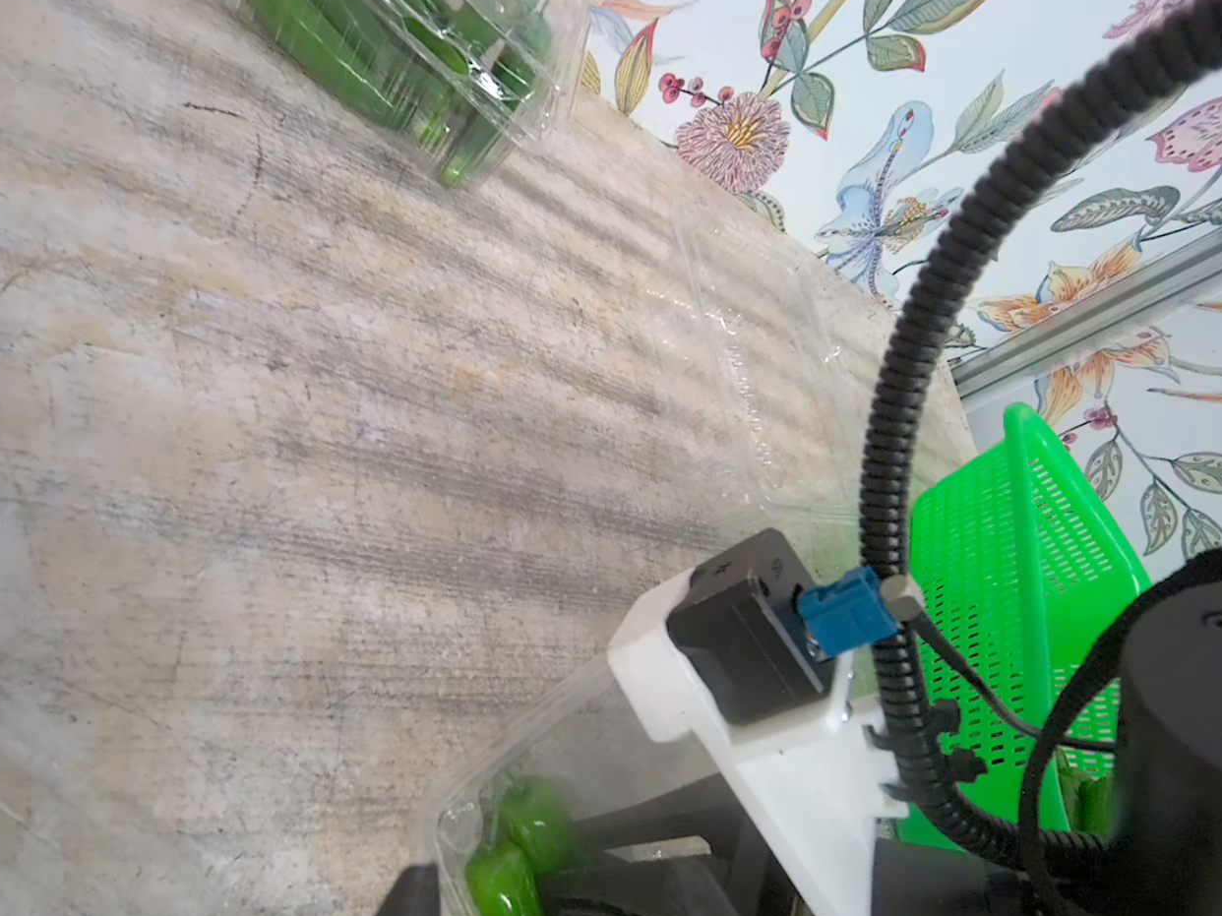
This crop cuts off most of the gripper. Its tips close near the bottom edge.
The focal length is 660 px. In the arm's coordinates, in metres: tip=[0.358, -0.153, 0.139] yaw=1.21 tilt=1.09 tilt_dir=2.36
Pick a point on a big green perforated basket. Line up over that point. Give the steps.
Big green perforated basket: at (1029, 570)
Spot straight below the gripper: (280, 899)
Offset right in the picture ≈ 0.359 m
Offset up in the picture ≈ 0.154 m
Picture right, in the arm's axes = (cos(yaw), sin(yaw)) = (cos(1.21), sin(1.21)) = (0.353, 0.936)
Picture up, in the arm's axes = (-sin(yaw), cos(yaw)) = (-0.936, 0.353)
Move = offset right × picture right + offset up × picture up = 0.359 × (0.353, 0.936) + 0.154 × (-0.936, 0.353) = (-0.017, 0.390) m
New position = tip + move = (0.358, -0.153) + (-0.017, 0.390) = (0.341, 0.237) m
Length of the move = √((-0.017)² + 0.390²) = 0.390 m
Lined up before moving (within 0.02 m)? 0.390 ≥ 0.02, so no
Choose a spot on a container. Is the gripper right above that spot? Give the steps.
Container: at (445, 40)
Spot straight below the gripper: (280, 899)
Offset right in the picture ≈ -0.005 m (measured in the arm's xy plane; from this camera angle, the point appears right of the landing spot)
Offset up in the picture ≈ 0.299 m
Picture right, in the arm's axes = (cos(yaw), sin(yaw)) = (cos(1.21), sin(1.21)) = (0.353, 0.936)
Picture up, in the arm's axes = (-sin(yaw), cos(yaw)) = (-0.936, 0.353)
Move = offset right × picture right + offset up × picture up = -0.005 × (0.353, 0.936) + 0.299 × (-0.936, 0.353) = (-0.282, 0.101) m
New position = tip + move = (0.358, -0.153) + (-0.282, 0.101) = (0.076, -0.052) m
Length of the move = √((-0.282)² + 0.101²) = 0.300 m
Lined up (within 0.02 m)? 0.300 ≥ 0.02, so no
